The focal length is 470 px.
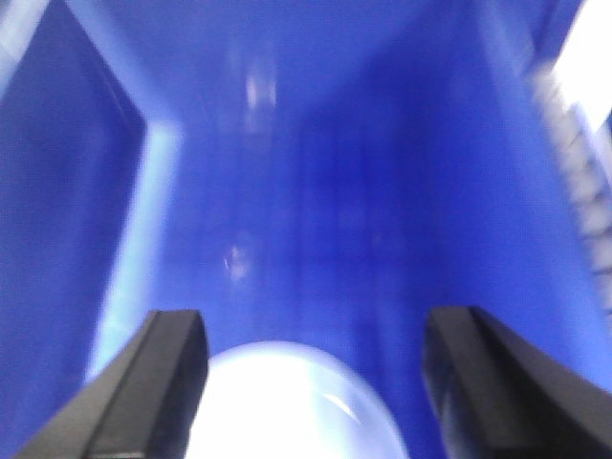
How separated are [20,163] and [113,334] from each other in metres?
0.155

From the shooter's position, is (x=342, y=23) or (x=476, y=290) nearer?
(x=476, y=290)

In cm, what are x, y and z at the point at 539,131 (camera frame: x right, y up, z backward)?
(13.6, 4.8, -27.6)

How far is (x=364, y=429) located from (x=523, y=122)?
0.712 feet

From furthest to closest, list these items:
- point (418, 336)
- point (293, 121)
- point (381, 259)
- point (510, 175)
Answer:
point (293, 121), point (381, 259), point (418, 336), point (510, 175)

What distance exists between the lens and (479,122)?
1.102 ft

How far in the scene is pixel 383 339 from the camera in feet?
1.267

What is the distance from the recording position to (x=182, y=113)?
0.485m

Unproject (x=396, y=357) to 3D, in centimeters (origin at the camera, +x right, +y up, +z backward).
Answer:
(7.2, -11.4, -37.8)

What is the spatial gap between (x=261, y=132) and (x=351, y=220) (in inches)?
5.40

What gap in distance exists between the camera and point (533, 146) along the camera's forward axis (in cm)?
27.0

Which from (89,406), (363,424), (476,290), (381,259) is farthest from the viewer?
(381,259)

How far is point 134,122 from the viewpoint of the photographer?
494 mm

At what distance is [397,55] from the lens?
0.419 metres

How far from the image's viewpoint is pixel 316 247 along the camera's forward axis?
0.438 m

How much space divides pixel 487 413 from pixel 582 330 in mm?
166

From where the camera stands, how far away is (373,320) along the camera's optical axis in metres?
0.396

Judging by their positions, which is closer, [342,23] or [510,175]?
[510,175]

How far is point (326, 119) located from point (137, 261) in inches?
9.04

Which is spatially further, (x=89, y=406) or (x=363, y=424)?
(x=363, y=424)

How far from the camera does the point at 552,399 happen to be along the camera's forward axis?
0.239ft

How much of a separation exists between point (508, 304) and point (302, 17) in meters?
0.274

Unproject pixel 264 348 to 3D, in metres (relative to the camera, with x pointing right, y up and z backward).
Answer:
(-0.030, -0.099, -0.349)
